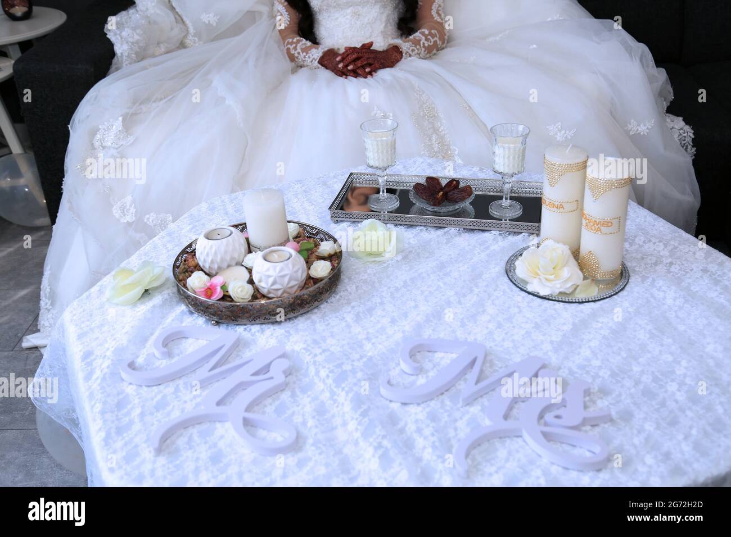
Whats the length of the glass goblet candle at pixel (508, 164)
Use cm. Use a full sentence.
The estimated length of the glass goblet candle at pixel (508, 164) is 17 centimetres.
Can u tell how long the silver mirrored tray at pixel (423, 217) is
Use cm. Use a full sentence.
From one end to the other, the silver mirrored tray at pixel (423, 217) is roughly 38 centimetres.
Looking at the white geometric candle holder at pixel (279, 272), how wide is it? Use cm. Use a full sentence.
The white geometric candle holder at pixel (279, 272) measures 8 centimetres across.
How wide must the gripper open to fit around the glass goblet candle at pixel (508, 164)? Use cm. Use a full sentence.
In reality, the glass goblet candle at pixel (508, 164) is 6 centimetres wide.
What's the physical length of the glass bowl of dates at pixel (441, 196)? Use cm. Use a full sentence.
The length of the glass bowl of dates at pixel (441, 196) is about 12 centimetres.
